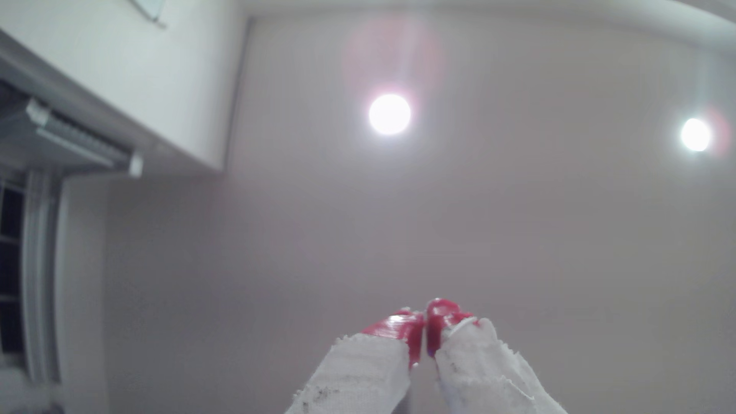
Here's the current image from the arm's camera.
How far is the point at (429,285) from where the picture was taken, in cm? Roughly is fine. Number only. 86
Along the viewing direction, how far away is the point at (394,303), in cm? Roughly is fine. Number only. 86
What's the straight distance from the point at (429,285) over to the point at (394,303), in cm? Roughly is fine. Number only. 7
